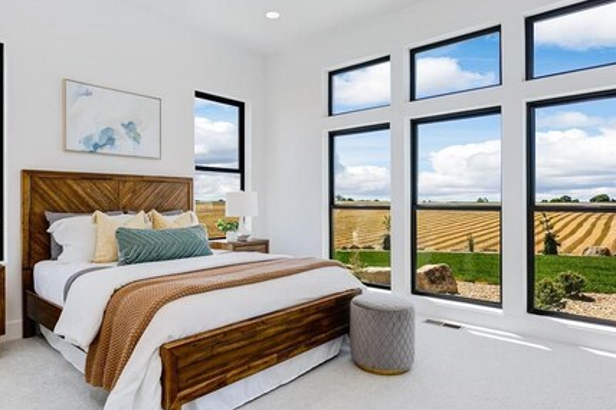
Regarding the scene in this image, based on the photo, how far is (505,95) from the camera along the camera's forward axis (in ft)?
13.0

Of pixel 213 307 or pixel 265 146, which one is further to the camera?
pixel 265 146

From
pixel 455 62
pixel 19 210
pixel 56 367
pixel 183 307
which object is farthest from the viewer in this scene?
pixel 455 62

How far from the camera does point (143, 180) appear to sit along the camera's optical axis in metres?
4.28

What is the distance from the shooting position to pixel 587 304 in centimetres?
376

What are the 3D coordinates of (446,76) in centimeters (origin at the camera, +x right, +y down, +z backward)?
(138, -130, -439)

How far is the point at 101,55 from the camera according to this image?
3.97 metres

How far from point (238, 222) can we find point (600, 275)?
12.2ft

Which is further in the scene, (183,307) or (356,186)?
(356,186)

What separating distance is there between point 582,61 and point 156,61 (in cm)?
400

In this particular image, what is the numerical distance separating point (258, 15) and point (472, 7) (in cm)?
213

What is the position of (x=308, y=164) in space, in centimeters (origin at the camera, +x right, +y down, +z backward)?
(-1, -51, -534)

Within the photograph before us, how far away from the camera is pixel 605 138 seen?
12.0ft

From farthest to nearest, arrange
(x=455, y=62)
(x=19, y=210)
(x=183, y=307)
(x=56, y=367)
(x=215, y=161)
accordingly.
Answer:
(x=215, y=161)
(x=455, y=62)
(x=19, y=210)
(x=56, y=367)
(x=183, y=307)

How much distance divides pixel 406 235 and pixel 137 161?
2.95 meters

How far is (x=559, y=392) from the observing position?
2732 millimetres

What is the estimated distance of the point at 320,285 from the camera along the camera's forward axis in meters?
3.02

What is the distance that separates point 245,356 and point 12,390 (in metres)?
1.49

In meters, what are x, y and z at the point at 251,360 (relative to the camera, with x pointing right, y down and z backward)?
(-0.34, 0.89, -2.42)

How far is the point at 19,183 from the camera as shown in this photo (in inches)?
135

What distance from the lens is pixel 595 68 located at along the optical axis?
356 centimetres

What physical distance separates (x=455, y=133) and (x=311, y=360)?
274 cm
